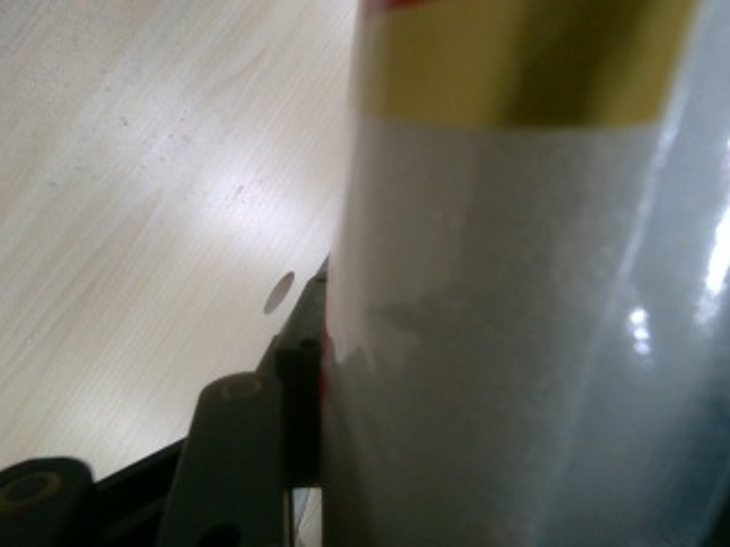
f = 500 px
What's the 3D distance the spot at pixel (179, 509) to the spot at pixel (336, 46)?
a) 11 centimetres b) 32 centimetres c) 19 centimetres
b) 32 centimetres
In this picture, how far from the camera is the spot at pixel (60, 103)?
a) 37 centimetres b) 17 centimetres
b) 17 centimetres
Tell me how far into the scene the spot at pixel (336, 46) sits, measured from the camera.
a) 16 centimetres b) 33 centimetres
b) 33 centimetres
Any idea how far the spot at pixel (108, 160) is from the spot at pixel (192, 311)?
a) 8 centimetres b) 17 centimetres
b) 17 centimetres
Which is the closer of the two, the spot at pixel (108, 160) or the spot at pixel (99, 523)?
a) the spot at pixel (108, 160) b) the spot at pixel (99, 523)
b) the spot at pixel (99, 523)
